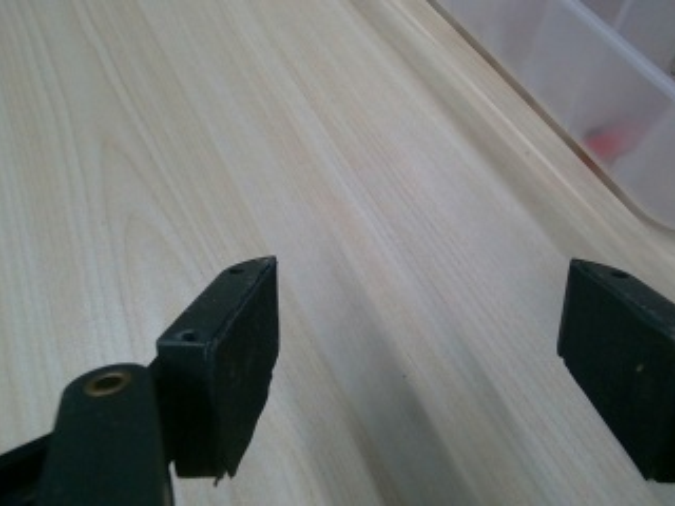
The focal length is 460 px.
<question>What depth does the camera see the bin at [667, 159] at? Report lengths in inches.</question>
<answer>4.7</answer>
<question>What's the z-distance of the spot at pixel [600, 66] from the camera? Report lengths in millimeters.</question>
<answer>125</answer>
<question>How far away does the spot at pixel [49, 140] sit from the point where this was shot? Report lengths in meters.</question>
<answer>0.196</answer>
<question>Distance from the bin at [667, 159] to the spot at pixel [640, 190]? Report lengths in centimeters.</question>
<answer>2.0</answer>
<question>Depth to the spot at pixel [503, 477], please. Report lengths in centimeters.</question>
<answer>11.9</answer>
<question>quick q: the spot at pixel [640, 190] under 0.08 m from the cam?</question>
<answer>No</answer>
